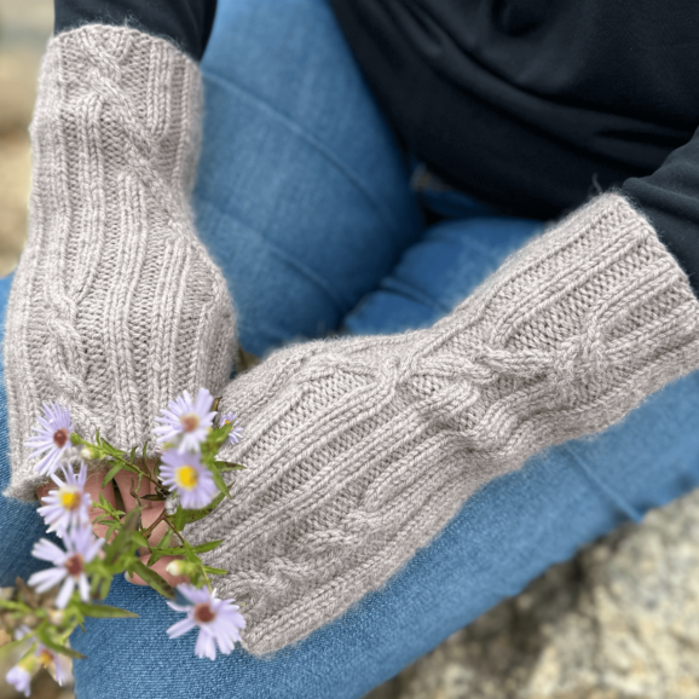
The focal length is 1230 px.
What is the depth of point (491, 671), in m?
0.618
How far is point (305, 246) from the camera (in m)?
0.638
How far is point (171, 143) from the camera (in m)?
0.567
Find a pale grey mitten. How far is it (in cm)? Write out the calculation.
Position in the image: (439, 415)
Edges: (214, 564), (671, 255)
Span in the image = sqrt((671 - 214)^2 + (564 - 255)^2) = 552 px
True span ≈ 22.3 cm
Distance from the camera = focal length * true span / span in the image = 1230 * 22.3 / 552 = 49.7 cm
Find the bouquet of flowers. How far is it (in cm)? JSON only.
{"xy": [104, 546], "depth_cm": 42.2}
